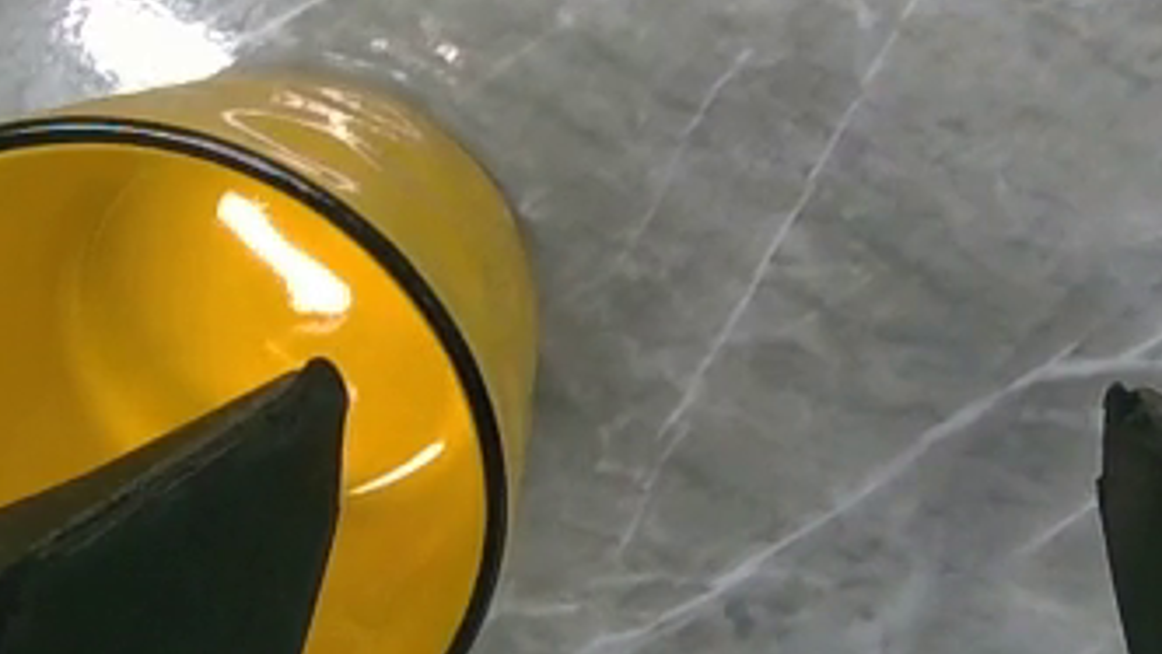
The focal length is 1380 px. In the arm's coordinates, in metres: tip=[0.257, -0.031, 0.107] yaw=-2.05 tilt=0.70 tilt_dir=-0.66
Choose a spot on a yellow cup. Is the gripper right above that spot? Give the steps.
Yellow cup: at (43, 292)
Where the gripper would land: (664, 242)
Gap right in the picture: about -0.098 m
Gap up in the picture: about -0.002 m
Picture right, in the arm's axes = (cos(yaw), sin(yaw)) = (cos(-2.05), sin(-2.05)) = (-0.461, -0.887)
Picture up, in the arm's axes = (-sin(yaw), cos(yaw)) = (0.887, -0.461)
Move = gap right * picture right + gap up * picture up = -0.098 * (-0.461, -0.887) + (-0.002) * (0.887, -0.461) = (0.043, 0.088) m
New position = tip + move = (0.257, -0.031) + (0.043, 0.088) = (0.300, 0.057) m
Distance to move = sqrt(0.043^2 + 0.088^2) = 0.098 m
Lined up (within 0.02 m)? 0.098 >= 0.02, so no
